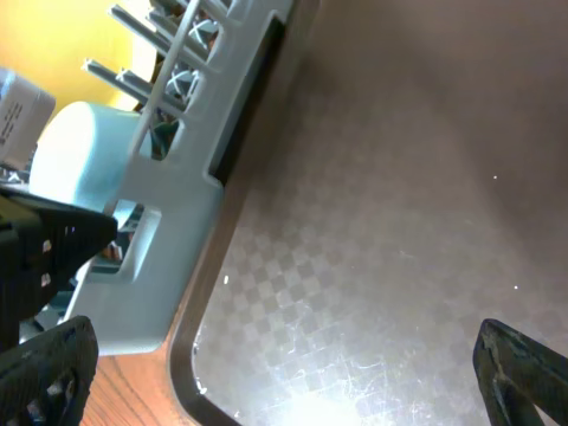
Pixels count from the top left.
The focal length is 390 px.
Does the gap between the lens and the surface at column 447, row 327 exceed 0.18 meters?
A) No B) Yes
B

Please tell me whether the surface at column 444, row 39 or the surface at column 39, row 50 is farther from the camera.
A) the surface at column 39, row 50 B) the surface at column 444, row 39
A

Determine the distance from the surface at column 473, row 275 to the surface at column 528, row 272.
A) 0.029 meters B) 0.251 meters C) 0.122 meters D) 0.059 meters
A

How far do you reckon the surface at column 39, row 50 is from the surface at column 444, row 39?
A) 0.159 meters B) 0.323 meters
B

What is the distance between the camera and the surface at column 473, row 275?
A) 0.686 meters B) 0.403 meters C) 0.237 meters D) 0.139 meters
C

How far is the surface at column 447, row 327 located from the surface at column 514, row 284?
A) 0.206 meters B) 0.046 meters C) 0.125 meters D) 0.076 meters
B

